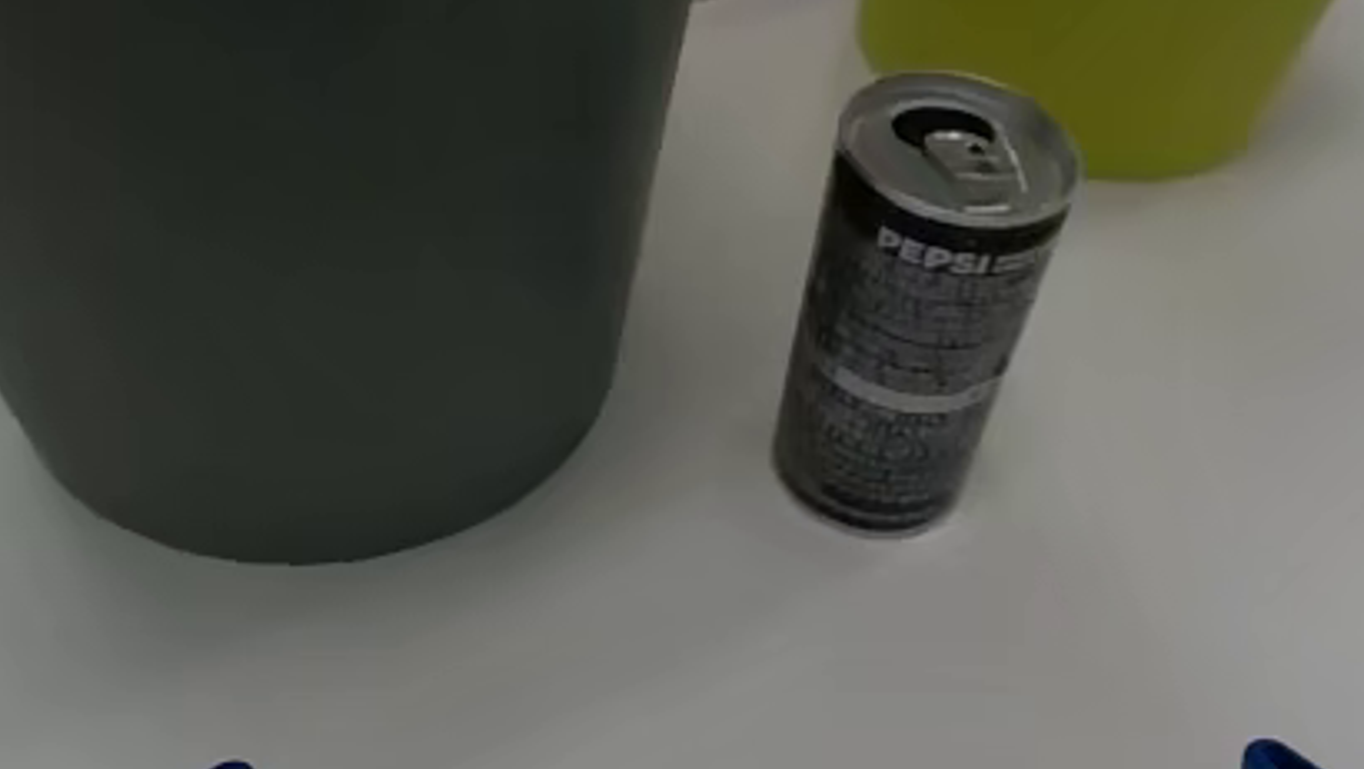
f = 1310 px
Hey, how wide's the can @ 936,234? ~4.9 centimetres.
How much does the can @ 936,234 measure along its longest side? ~11.2 centimetres.
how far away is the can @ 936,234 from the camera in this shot ~26.3 centimetres.
